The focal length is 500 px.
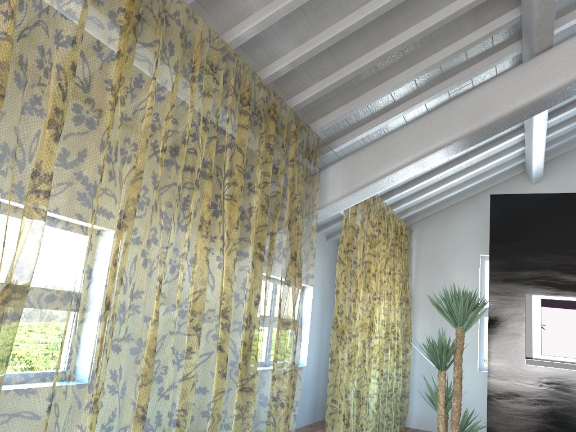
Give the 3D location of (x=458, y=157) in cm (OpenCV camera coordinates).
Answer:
(187, -65, 549)

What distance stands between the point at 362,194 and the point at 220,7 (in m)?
1.93

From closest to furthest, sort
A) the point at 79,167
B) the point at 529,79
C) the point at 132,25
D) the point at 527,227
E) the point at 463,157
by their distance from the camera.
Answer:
the point at 529,79 < the point at 527,227 < the point at 463,157 < the point at 79,167 < the point at 132,25

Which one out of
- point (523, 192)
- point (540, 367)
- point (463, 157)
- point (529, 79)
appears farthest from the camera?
point (523, 192)

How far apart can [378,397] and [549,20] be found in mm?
13823

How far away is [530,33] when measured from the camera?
11.2 feet

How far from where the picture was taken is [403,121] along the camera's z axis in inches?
173

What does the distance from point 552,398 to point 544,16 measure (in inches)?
126

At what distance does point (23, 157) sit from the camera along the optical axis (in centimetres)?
666

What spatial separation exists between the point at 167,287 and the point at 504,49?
5254 mm

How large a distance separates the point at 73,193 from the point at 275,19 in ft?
16.0

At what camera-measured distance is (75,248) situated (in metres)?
6.72

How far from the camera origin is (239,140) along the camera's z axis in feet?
37.9

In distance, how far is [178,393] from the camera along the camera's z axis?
254 inches

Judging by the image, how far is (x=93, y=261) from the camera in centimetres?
682

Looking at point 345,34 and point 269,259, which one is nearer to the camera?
point 345,34

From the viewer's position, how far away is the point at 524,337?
180 inches

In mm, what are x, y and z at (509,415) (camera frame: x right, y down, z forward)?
(1994, 1796, 4494)

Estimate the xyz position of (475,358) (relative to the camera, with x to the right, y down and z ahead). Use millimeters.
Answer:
(2346, 1776, 6239)

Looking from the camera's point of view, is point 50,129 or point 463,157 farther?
point 50,129

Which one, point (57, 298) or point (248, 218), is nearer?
point (57, 298)

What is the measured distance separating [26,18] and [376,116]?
349cm

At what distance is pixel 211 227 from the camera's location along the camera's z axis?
775 centimetres
